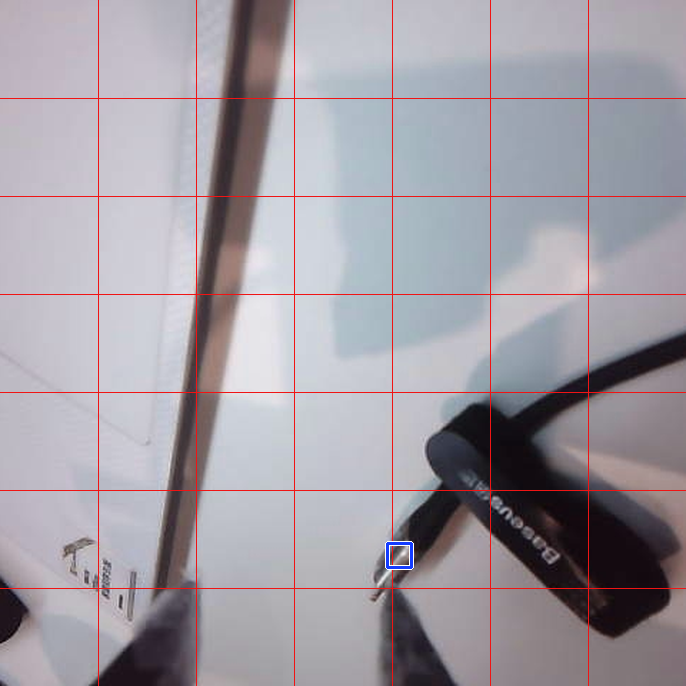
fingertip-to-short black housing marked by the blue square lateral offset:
0.02 m to the right
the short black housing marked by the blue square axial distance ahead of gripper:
0.03 m
